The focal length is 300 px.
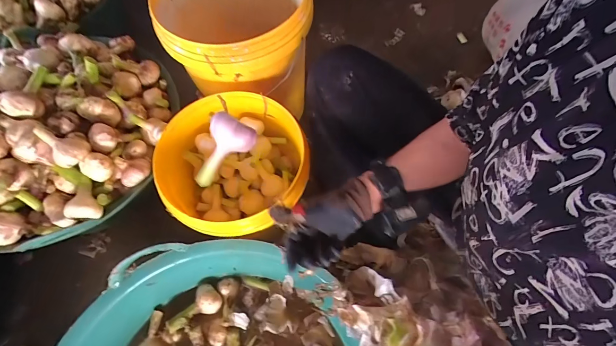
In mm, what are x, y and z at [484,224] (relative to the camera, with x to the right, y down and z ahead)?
(159, 46, 273)

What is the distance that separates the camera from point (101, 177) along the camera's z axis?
0.548m

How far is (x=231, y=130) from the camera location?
1.168 feet

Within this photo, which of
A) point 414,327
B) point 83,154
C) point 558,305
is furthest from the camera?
point 83,154

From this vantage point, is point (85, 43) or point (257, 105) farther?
point (85, 43)

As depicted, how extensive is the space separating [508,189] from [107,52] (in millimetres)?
842

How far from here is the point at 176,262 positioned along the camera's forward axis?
53.8 cm

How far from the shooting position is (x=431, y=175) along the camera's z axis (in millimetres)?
417

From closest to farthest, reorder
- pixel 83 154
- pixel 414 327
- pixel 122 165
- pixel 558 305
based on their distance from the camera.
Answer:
pixel 558 305 → pixel 414 327 → pixel 83 154 → pixel 122 165

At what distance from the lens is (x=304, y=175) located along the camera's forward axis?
49.6 cm

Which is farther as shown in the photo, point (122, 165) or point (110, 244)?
point (110, 244)

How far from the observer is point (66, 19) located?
0.786 m

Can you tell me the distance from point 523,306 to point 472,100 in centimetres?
23.1

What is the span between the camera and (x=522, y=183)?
23.7 cm

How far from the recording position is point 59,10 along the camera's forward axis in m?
0.764

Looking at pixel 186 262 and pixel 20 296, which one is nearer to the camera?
pixel 186 262

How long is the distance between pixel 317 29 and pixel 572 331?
3.032 feet

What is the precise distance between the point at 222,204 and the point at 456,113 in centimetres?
46.9

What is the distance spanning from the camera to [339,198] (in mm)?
405

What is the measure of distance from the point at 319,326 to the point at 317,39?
2.743 feet

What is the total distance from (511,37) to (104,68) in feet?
3.198

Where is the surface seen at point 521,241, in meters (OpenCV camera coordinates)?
(0.169, 0.055, 0.239)

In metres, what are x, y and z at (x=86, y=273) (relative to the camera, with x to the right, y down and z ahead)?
(-0.508, 0.230, 0.691)
